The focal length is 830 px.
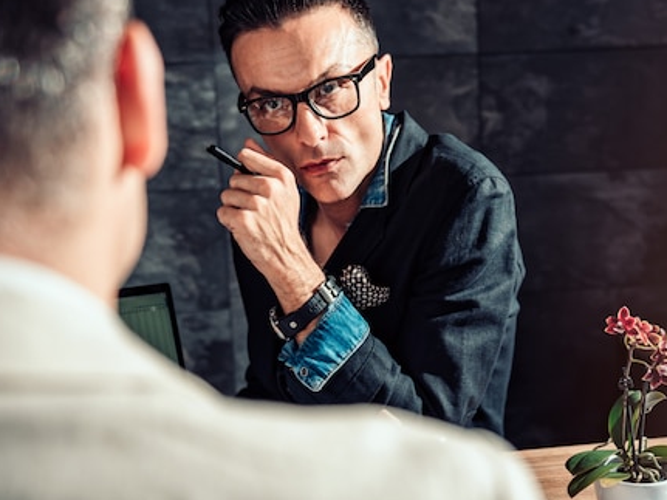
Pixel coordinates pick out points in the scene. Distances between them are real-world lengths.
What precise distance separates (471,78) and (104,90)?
2.20m

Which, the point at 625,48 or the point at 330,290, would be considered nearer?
the point at 330,290

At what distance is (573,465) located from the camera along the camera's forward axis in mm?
1077

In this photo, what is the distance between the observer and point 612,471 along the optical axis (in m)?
1.03

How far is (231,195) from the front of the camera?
142cm

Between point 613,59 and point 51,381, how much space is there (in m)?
2.50

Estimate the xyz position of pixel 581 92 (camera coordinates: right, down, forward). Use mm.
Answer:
(775, -494, 2569)

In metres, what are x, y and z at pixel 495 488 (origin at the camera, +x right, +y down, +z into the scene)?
(0.08, 0.11, 0.39)

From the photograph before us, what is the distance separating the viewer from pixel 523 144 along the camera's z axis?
2585 mm

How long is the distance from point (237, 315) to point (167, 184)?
453mm

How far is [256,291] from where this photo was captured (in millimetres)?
1631

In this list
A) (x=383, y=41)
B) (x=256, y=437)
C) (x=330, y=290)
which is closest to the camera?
(x=256, y=437)

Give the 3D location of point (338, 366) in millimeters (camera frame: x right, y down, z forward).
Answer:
(8, 178, 1284)

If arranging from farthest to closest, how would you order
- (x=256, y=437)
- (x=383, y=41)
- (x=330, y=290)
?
(x=383, y=41)
(x=330, y=290)
(x=256, y=437)

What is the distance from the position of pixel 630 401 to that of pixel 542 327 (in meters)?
1.66

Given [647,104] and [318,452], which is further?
[647,104]

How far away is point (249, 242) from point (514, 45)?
1.48m

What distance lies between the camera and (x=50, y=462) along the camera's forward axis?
0.35 metres

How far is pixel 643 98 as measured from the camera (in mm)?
2592

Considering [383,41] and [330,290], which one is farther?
[383,41]

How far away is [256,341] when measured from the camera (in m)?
1.60

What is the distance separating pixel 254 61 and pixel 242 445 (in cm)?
117

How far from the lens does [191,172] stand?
2531 millimetres
